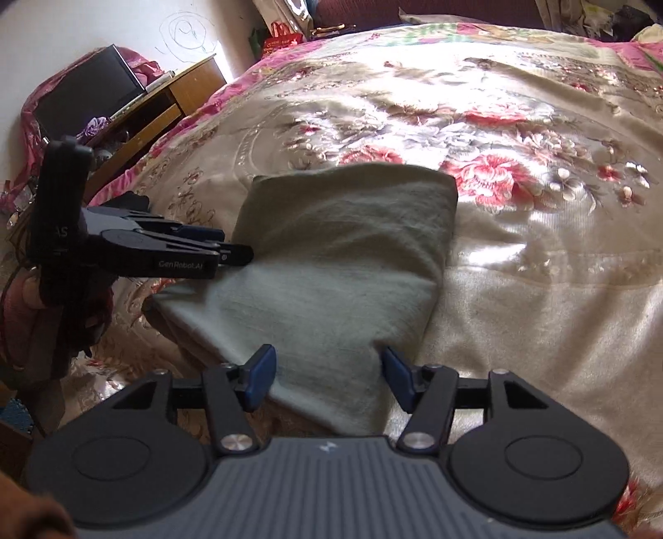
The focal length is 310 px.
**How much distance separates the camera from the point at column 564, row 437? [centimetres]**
The depth is 4.7 cm.

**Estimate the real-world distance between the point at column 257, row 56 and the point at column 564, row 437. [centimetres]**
~284.0 cm

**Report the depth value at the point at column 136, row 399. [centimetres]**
Approximately 6.9 cm.

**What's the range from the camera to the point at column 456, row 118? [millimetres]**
Roughly 362 mm from the viewpoint.

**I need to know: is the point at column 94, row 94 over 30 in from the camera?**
Yes.

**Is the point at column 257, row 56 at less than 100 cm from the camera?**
No.

